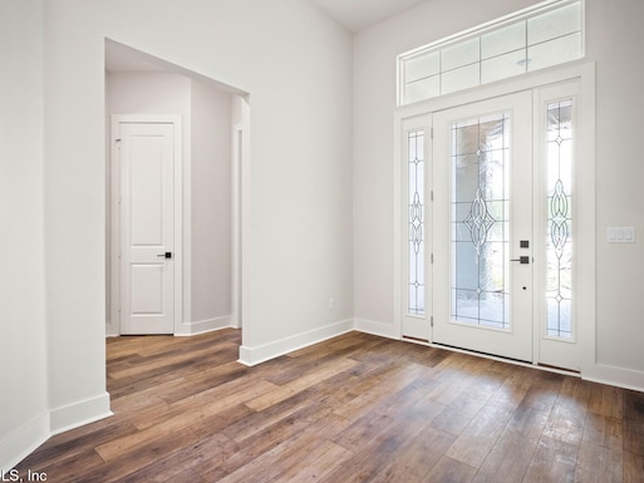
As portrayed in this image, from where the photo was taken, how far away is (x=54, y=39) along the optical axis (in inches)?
81.5

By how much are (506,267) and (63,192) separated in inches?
143

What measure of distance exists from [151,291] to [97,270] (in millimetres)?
2127

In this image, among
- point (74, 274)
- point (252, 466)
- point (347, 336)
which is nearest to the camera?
point (252, 466)

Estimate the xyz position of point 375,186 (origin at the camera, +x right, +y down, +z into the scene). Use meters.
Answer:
(0.65, -0.68, 4.33)

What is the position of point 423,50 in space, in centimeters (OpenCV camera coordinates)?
(113, -214, 396)

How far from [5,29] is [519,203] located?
3886mm

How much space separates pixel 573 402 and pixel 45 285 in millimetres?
3598

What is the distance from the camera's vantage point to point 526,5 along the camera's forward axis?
327 cm

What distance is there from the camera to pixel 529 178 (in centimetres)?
327

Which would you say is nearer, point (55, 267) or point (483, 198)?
point (55, 267)

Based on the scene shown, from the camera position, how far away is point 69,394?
2203 millimetres

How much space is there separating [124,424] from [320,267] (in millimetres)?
2369

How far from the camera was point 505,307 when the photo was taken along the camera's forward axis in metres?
3.46

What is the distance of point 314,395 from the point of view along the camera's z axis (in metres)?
2.69

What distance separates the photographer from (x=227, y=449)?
6.60ft

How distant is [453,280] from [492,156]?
1295 mm

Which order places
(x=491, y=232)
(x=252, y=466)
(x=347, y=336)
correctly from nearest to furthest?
(x=252, y=466) < (x=491, y=232) < (x=347, y=336)

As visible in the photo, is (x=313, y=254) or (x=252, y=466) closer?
(x=252, y=466)

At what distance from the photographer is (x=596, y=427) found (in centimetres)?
231

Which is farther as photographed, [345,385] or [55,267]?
[345,385]

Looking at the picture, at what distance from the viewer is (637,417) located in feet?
7.96

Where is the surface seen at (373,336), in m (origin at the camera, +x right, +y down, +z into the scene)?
(0.60, 1.12, 4.25)
